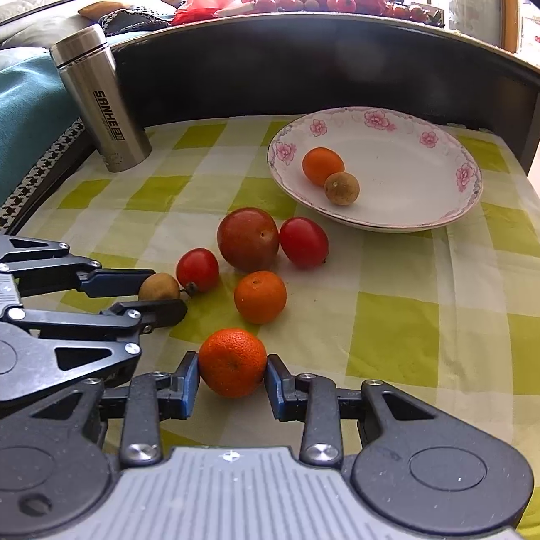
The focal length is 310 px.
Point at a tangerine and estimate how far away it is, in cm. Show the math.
Location: (233, 362)
Opposite edges: (232, 328), (232, 398)
Size in the image = 398 - 328 = 70 px
True size ≈ 3.2 cm
Distance = focal length · true size / size in the image = 310 · 3.2 / 70 = 14.2 cm
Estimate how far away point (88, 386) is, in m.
0.085
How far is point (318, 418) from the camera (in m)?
0.071
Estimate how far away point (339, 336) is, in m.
0.175
